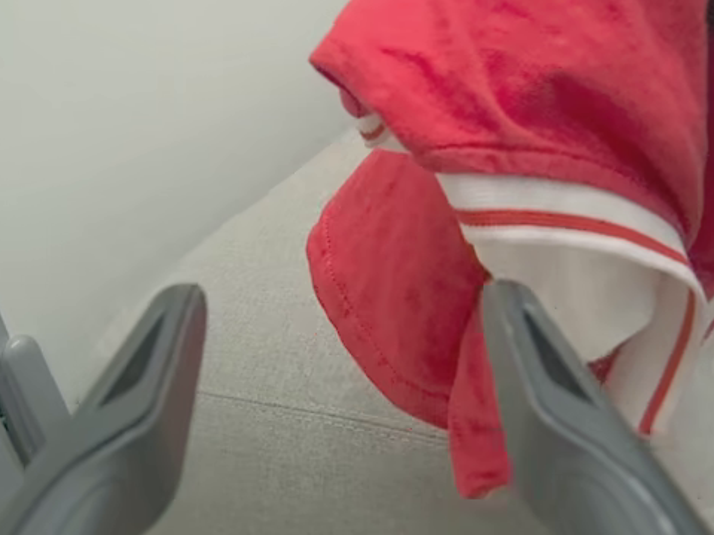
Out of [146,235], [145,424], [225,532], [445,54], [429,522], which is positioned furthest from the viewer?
[146,235]

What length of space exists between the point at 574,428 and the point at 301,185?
618 millimetres

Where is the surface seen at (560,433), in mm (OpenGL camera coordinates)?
(20, -17, -73)

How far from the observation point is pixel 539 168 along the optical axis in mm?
146

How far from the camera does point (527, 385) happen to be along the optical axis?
3.15 inches

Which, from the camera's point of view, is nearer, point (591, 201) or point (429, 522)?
point (591, 201)

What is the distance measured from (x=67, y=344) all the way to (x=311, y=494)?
1.677 ft

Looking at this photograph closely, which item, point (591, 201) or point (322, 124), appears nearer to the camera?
point (591, 201)

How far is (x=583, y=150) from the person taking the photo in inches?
5.99

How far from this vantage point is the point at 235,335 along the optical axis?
18.40 inches

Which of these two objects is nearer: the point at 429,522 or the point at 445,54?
the point at 445,54

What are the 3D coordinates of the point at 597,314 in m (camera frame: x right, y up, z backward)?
(0.053, -0.010, -0.159)

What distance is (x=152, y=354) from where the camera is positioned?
9.2 centimetres

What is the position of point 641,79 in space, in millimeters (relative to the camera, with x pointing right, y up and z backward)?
(61, 40, -153)

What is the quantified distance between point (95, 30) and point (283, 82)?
403 millimetres

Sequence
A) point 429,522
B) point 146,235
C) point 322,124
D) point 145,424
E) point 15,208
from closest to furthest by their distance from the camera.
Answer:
point 145,424
point 429,522
point 15,208
point 146,235
point 322,124

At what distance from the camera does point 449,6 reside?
0.152 metres

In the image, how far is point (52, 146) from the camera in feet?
2.539

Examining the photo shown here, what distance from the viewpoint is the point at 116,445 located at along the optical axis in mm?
80

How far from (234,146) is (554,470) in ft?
3.388

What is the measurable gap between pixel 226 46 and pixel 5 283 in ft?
1.558

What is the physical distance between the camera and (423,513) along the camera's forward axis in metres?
0.369

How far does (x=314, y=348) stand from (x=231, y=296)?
97mm
